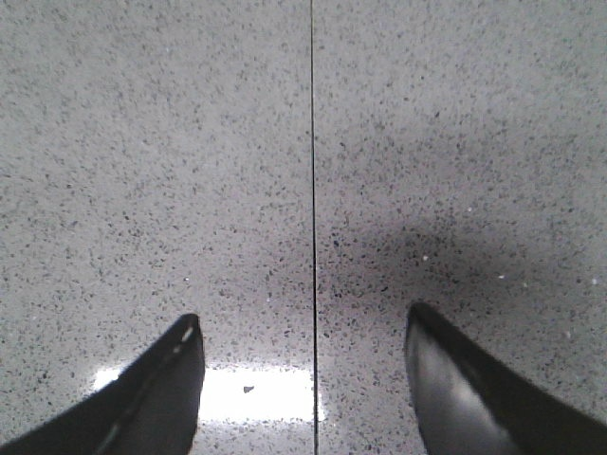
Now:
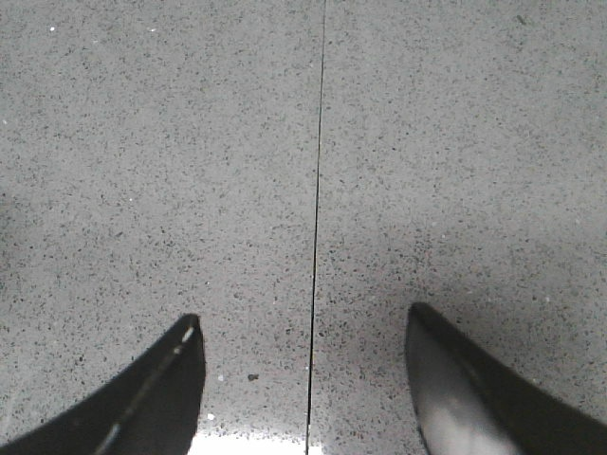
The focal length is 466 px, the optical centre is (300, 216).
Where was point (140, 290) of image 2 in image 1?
[106, 291]
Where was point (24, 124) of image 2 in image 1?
out of view
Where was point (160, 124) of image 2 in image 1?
[110, 79]
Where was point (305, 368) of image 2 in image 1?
[309, 375]
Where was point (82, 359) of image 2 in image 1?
[45, 376]
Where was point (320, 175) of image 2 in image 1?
[315, 138]
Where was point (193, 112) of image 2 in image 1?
[150, 61]
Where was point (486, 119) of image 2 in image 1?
[520, 55]
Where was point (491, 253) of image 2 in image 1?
[528, 227]
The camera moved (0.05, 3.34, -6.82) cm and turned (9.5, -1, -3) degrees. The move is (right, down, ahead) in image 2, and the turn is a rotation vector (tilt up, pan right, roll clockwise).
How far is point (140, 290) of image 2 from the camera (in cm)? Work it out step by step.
In image 1: (106, 291)
Lens distortion: small
Corrected for the turn = (106, 291) rotated by (-9.5, 1, 3) degrees = (102, 362)
Shift in y = 362 - 290 = 72 px
Pixels from centre = 362 - 216 = 146 px
Depth = (focal length * move down - pixels from centre * move ahead) / shift = (466 * 3.34 - 146 * (-6.82)) / 72 = (1556.44 - (-995.72)) / 72 = 2552.16 / 72 = 35.4 cm
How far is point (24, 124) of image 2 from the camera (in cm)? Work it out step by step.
In image 1: out of view, so can't triangulate
Depth: about 40.7 cm
